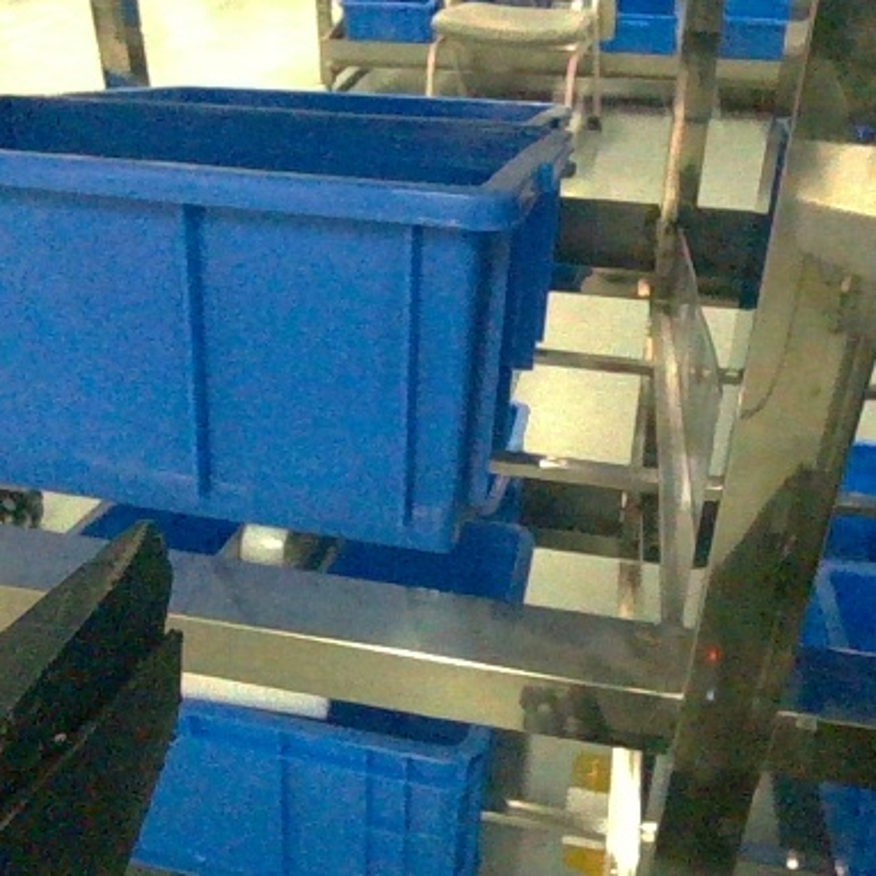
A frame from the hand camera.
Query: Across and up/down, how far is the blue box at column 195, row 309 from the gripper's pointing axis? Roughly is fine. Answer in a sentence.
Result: It's 134 millimetres to the left and 124 millimetres down in the gripper's frame.
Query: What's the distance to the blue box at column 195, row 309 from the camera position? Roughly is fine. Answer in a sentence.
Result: The depth of the blue box at column 195, row 309 is 410 millimetres.
